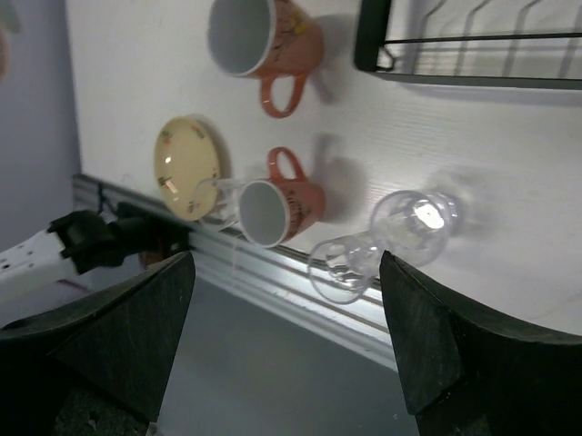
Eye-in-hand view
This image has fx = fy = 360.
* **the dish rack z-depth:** 294 millimetres.
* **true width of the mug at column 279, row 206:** 91 millimetres.
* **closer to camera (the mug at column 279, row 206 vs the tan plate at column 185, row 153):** The mug.
